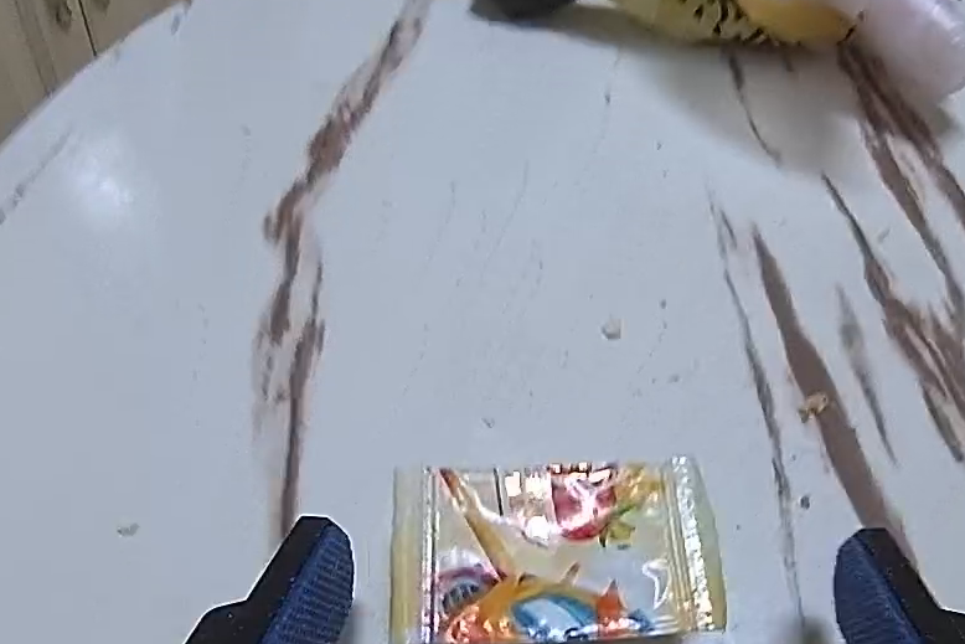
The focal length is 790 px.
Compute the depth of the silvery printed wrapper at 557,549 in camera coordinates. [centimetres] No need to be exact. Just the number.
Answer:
13
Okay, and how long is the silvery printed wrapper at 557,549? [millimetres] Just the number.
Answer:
54
